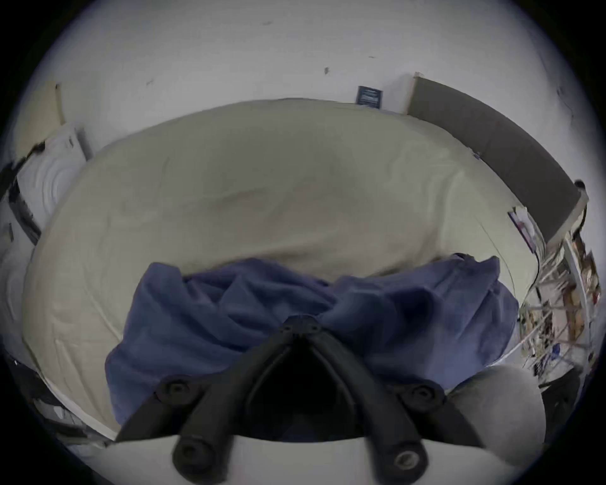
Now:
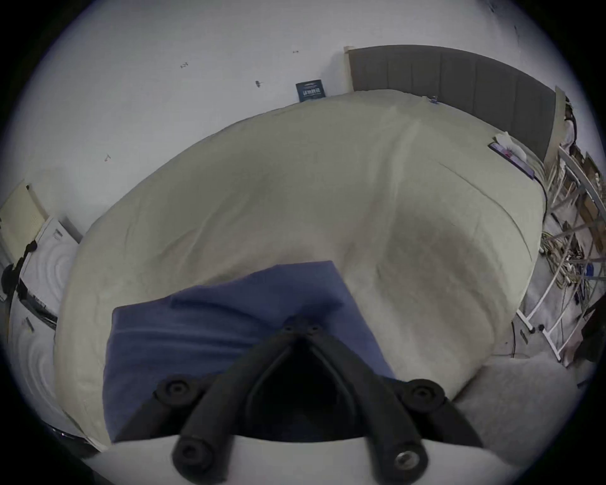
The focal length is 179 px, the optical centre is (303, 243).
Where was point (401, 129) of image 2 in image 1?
[450, 173]
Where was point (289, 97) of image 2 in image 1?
[348, 95]
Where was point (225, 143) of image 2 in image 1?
[288, 114]
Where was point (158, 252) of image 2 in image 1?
[221, 195]
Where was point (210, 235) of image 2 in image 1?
[294, 200]
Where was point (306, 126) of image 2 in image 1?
[374, 134]
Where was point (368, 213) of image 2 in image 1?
[428, 233]
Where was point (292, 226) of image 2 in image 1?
[376, 221]
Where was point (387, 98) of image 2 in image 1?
[439, 136]
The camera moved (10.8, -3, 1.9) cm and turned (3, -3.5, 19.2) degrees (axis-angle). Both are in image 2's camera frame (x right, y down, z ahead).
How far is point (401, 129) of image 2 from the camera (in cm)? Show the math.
Match in image 1: (450, 173)
Lens distortion: too large to triangulate
Estimated depth ≈ 31.6 cm
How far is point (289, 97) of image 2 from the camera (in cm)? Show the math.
Match in image 1: (348, 95)
Lens distortion: too large to triangulate
Estimated depth ≈ 83.4 cm
